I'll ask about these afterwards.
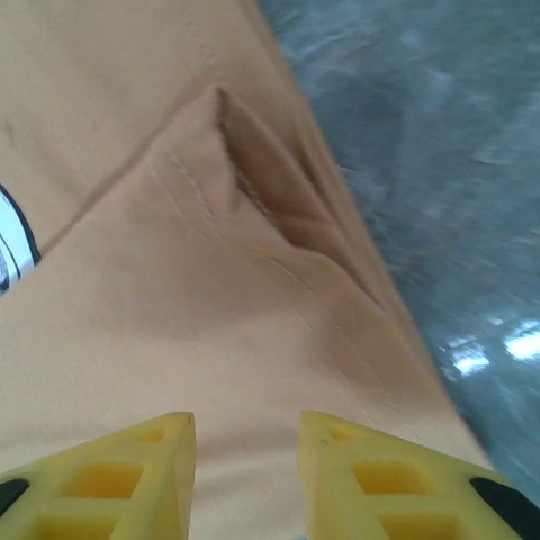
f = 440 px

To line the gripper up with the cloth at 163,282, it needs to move 22 mm to the left.
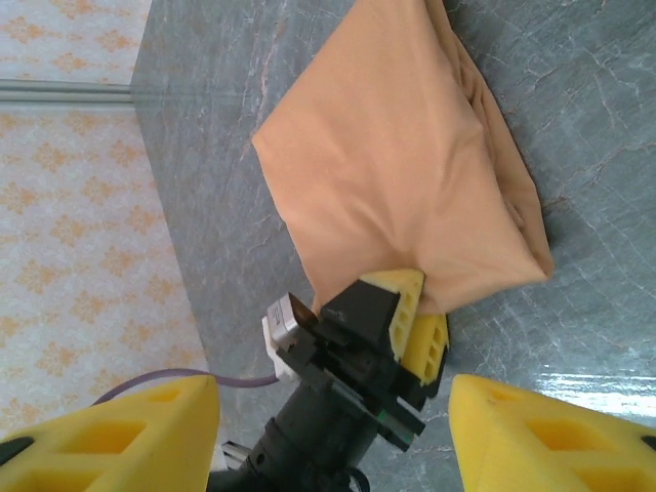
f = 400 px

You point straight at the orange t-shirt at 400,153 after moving 42 mm to the right and 13 mm up.
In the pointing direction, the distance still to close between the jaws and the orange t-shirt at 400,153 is 181 mm.
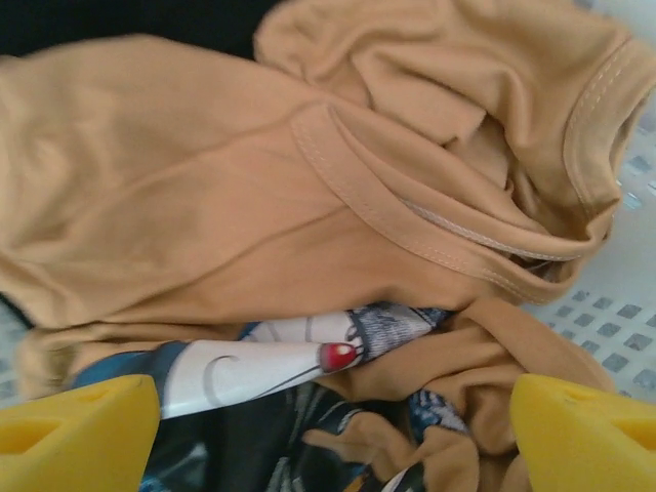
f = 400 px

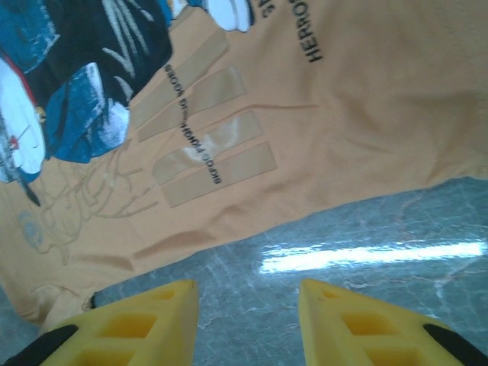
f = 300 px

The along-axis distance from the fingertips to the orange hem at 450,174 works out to 59 mm.
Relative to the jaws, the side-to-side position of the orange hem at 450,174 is 96 mm to the right.
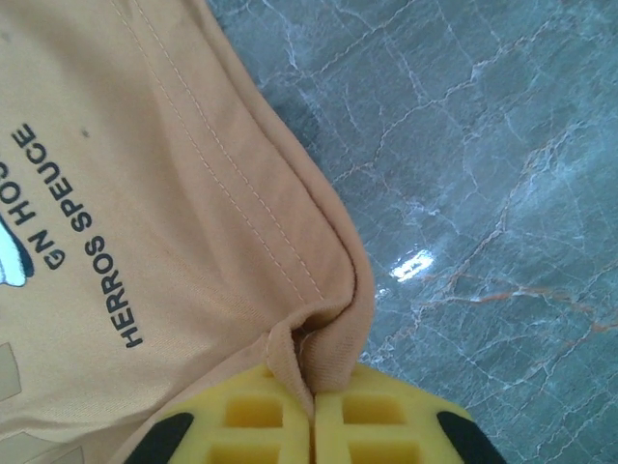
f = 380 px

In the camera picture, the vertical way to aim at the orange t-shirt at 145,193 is up.
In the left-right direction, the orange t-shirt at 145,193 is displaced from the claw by 55 mm to the left.
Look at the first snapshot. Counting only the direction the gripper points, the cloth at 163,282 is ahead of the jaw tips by 36 mm.
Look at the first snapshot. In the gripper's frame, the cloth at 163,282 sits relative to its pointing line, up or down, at 17 mm up.
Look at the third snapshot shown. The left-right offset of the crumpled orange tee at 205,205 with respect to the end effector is 46 mm to the left.
